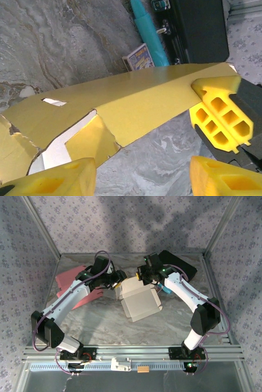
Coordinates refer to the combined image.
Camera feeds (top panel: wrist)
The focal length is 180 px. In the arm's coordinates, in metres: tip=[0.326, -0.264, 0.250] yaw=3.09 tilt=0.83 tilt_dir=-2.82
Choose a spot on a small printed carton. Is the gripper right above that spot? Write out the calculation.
Small printed carton: at (139, 57)
Going straight down, the gripper lands at: (25, 103)
Gap right in the picture ≈ 0.205 m
Gap up in the picture ≈ 0.070 m
Picture right, in the arm's axes = (cos(yaw), sin(yaw)) = (cos(3.09), sin(3.09)) = (-0.999, 0.052)
Picture up, in the arm's axes = (-sin(yaw), cos(yaw)) = (-0.052, -0.999)
Move = gap right × picture right + gap up × picture up = 0.205 × (-0.999, 0.052) + 0.070 × (-0.052, -0.999) = (-0.208, -0.059) m
Target = tip + move = (0.326, -0.264) + (-0.208, -0.059) = (0.118, -0.323) m
Distance to move = √((-0.208)² + (-0.059)²) = 0.216 m
Lined up (within 0.02 m)? 0.216 ≥ 0.02, so no
